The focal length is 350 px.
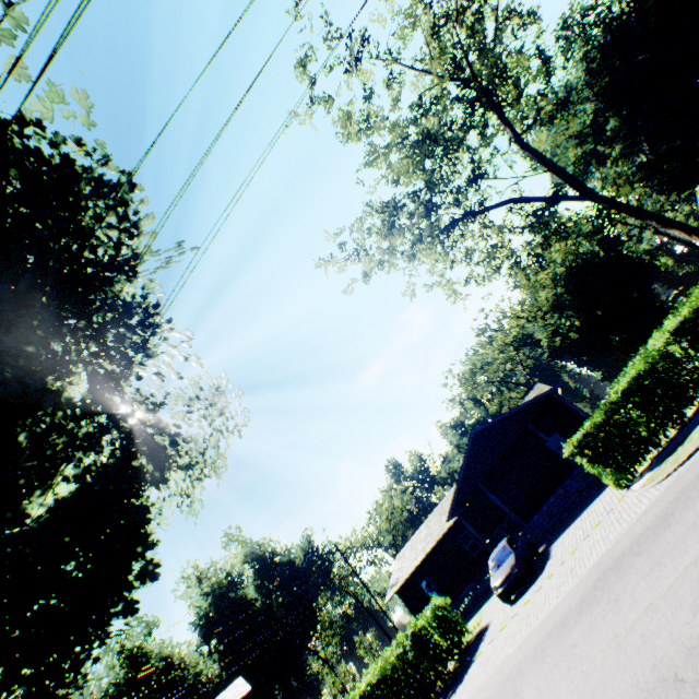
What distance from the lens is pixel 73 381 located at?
9.86 meters

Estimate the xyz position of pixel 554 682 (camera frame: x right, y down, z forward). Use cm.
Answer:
(394, 639, 672)

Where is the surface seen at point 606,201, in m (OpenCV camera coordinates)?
(12.72, -7.32, 17.28)

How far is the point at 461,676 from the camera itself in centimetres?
1309

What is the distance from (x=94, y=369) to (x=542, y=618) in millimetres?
14088

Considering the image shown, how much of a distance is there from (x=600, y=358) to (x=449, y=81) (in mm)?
51466

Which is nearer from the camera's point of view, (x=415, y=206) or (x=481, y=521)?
(x=415, y=206)

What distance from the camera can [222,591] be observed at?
65.2 metres

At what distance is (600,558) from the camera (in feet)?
31.2

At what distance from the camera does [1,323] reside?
7.77 metres

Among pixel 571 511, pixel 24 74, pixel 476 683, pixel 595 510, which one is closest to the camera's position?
pixel 24 74

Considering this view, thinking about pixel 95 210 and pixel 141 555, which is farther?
pixel 141 555

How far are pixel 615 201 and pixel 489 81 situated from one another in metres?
8.73

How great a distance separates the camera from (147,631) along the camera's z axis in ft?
206

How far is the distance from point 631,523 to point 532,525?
13.3 metres

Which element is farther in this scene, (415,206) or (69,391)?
(415,206)

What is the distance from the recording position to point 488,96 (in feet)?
58.2

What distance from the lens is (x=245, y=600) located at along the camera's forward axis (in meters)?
66.4

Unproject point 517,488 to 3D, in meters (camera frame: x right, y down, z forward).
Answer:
(12.41, 10.31, 25.88)

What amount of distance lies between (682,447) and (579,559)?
4576 millimetres

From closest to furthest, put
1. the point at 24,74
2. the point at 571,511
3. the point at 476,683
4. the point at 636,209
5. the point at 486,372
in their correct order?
the point at 24,74
the point at 476,683
the point at 636,209
the point at 571,511
the point at 486,372

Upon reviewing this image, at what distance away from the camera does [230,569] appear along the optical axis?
69.5 metres

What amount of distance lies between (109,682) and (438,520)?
61.0 metres
